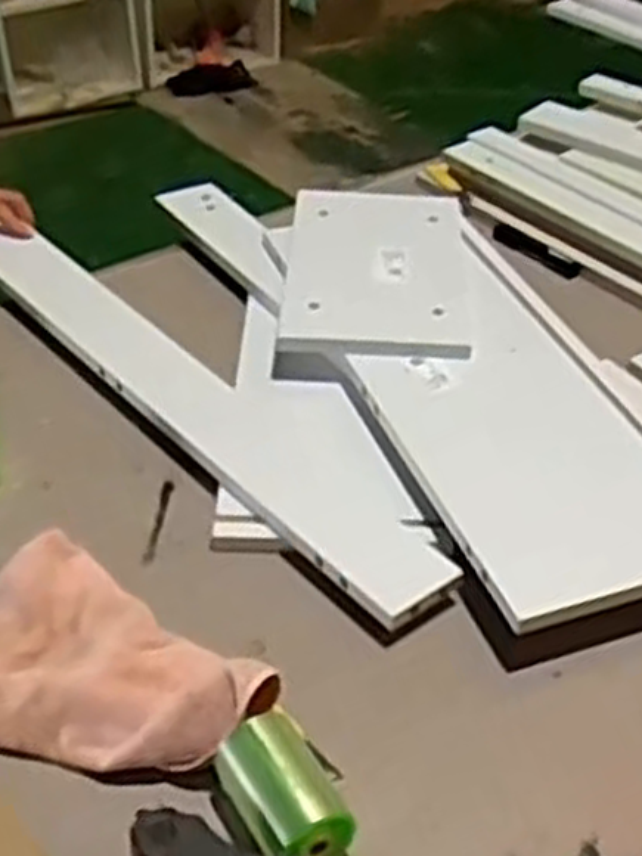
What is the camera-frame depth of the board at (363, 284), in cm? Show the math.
Edges: (281, 303), (471, 302)
True size across the view ~ 20.8 cm
Size in pixels = sqrt((471 - 281)**2 + (303 - 302)**2) = 190 px
Focal length ~ 1160 px
Depth = focal length * true size / size in pixels = 1160 * 20.8 / 190 = 127.0 cm
